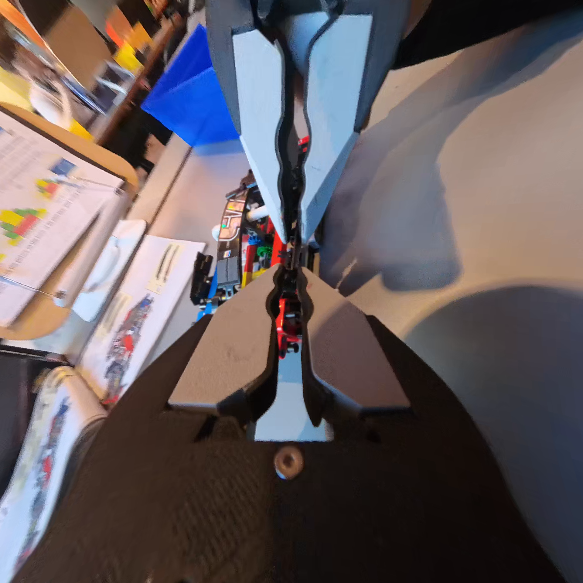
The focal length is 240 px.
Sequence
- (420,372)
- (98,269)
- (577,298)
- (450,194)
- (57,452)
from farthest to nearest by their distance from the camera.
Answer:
(98,269) > (57,452) > (450,194) > (577,298) > (420,372)

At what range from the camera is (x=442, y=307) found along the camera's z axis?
15.2 centimetres

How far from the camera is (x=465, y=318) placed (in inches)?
5.64

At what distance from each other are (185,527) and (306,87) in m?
0.16

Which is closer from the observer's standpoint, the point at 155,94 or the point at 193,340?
the point at 193,340

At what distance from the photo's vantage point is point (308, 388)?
0.250 ft

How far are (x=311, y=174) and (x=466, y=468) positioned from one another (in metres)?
0.13

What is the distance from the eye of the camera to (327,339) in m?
0.08

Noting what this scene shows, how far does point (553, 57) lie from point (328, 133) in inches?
7.96

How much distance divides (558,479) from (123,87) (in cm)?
221.0

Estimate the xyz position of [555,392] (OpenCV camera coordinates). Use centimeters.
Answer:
(12.2, 4.7, 11.3)

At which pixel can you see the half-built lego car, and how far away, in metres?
(249, 252), 0.194 metres

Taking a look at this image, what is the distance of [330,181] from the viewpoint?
0.13 meters

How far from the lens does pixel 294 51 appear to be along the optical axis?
0.13 metres

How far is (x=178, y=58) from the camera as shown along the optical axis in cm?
47.7

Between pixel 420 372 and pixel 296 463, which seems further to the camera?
pixel 420 372

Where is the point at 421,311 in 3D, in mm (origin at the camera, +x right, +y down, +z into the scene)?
(84, 13, 158)

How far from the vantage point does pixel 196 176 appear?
1.503 feet
